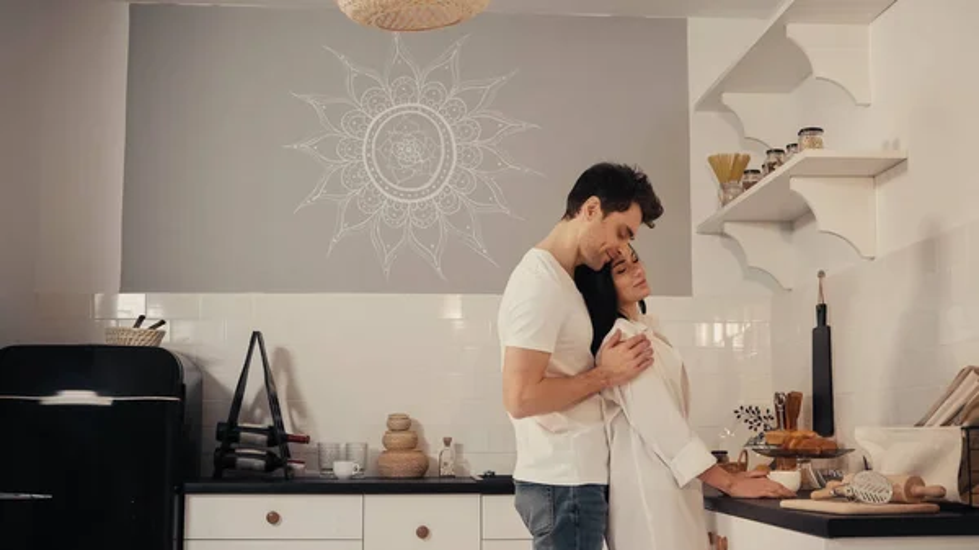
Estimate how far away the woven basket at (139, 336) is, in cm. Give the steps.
Opposite edges: (104, 335), (164, 338)
Real size ~ 20.9 cm
Size in pixels = sqrt((164 - 104)**2 + (338 - 335)**2) = 60 px
Focal length ~ 1240 px
Depth = focal length * real size / size in pixels = 1240 * 20.9 / 60 = 431.9 cm
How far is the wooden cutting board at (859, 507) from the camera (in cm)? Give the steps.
Opposite edges: (779, 505), (939, 510)
Real size ~ 31.9 cm
Size in pixels = sqrt((939 - 779)**2 + (510 - 505)**2) = 160 px
Depth = focal length * real size / size in pixels = 1240 * 31.9 / 160 = 247.2 cm
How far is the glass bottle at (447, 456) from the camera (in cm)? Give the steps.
Opposite edges: (446, 436), (446, 476)
Real size ~ 14.6 cm
Size in pixels = 476 - 436 = 40 px
Depth = focal length * real size / size in pixels = 1240 * 14.6 / 40 = 452.6 cm
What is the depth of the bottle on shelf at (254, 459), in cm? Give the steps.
Opposite edges: (214, 456), (304, 464)
Real size ~ 31.9 cm
Size in pixels = sqrt((304 - 214)**2 + (464 - 456)**2) = 90 px
Depth = focal length * real size / size in pixels = 1240 * 31.9 / 90 = 439.5 cm
